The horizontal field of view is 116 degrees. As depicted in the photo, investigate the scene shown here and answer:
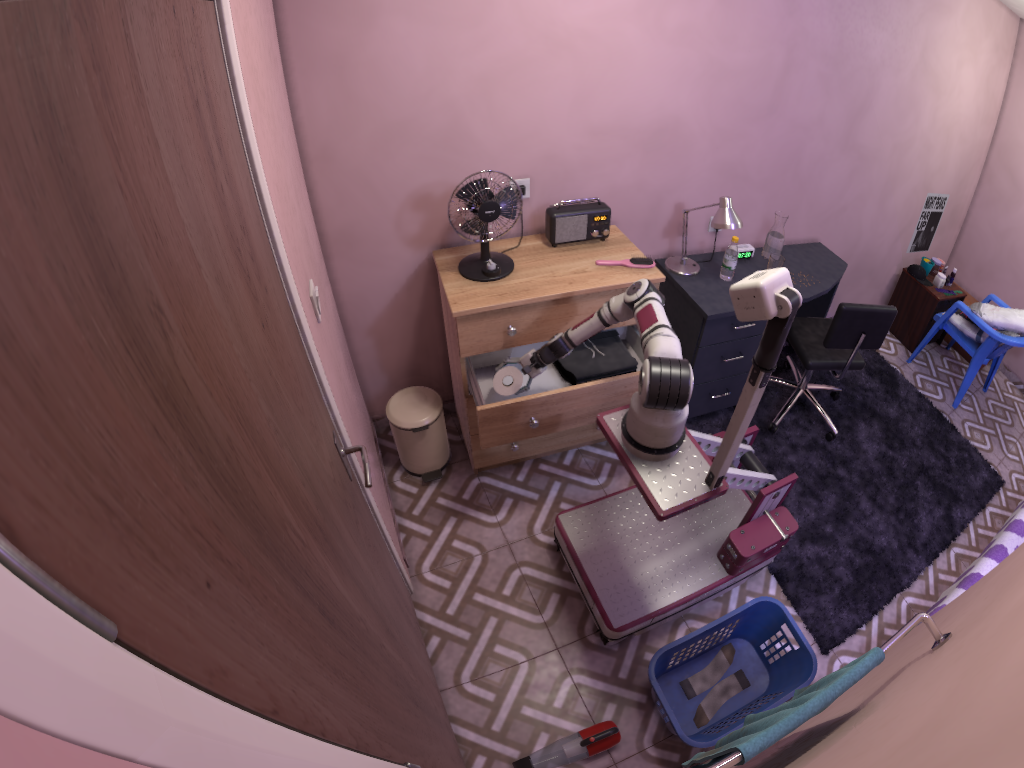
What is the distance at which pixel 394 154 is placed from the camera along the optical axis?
166.3 centimetres

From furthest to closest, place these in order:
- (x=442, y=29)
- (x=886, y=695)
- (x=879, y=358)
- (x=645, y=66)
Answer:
(x=879, y=358) → (x=645, y=66) → (x=442, y=29) → (x=886, y=695)

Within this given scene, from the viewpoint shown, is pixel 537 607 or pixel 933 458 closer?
pixel 537 607

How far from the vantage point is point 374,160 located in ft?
5.433

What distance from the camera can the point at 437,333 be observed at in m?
2.267

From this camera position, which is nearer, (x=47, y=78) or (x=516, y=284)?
(x=47, y=78)

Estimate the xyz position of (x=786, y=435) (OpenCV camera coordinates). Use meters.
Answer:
(1.469, 0.276, 2.428)

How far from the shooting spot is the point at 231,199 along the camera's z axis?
0.578 meters

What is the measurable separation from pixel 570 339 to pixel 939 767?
1478mm

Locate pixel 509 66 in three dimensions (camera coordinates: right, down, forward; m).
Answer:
(-0.009, -1.120, 1.545)

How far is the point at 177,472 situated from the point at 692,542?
1.832 metres

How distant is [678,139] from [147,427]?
2172mm

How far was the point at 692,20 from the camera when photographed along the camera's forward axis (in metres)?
1.536

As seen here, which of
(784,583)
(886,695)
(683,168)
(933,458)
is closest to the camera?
(886,695)

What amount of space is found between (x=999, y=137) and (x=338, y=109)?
4402 mm

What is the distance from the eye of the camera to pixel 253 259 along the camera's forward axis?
0.665 m

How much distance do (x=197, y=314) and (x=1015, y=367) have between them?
483.2cm

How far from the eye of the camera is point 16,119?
0.132 metres

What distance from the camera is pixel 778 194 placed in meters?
2.223

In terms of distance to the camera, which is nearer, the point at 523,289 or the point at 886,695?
the point at 886,695

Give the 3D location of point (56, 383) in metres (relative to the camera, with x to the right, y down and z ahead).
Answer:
(-0.209, 0.000, 0.166)

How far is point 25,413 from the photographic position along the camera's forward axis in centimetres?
13.9

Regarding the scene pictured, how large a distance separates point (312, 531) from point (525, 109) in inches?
64.12
